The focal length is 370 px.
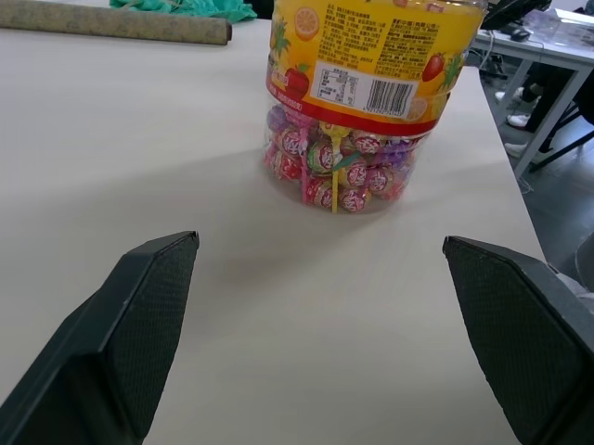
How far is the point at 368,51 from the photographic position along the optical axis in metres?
0.199

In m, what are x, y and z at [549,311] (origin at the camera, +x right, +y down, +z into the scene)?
(0.044, 0.015, 0.062)

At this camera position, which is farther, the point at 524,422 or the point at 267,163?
the point at 267,163

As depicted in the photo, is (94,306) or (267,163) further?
(267,163)

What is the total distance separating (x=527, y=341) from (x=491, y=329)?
0.012 m

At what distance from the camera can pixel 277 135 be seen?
0.271m

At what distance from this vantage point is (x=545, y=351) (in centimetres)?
6.3

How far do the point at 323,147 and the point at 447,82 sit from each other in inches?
3.41

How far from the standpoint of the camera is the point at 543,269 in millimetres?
72

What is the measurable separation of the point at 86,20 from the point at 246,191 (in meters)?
0.429

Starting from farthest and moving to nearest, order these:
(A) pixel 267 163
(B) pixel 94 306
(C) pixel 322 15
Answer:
(A) pixel 267 163 > (C) pixel 322 15 > (B) pixel 94 306

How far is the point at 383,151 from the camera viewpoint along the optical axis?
0.801 ft

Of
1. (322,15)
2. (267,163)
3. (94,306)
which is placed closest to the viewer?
(94,306)

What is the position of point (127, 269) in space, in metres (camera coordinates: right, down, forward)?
(-0.032, 0.009, 0.071)

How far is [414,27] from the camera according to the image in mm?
190

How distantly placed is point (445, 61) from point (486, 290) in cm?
17.3

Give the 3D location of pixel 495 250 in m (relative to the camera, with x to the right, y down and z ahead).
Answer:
(0.046, 0.006, 0.084)

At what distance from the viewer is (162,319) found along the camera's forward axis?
7.6cm

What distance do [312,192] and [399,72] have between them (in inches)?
3.99

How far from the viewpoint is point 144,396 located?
0.225 feet

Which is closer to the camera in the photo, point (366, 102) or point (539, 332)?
point (539, 332)

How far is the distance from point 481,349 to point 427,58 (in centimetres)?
17.3

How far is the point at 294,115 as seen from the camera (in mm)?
244
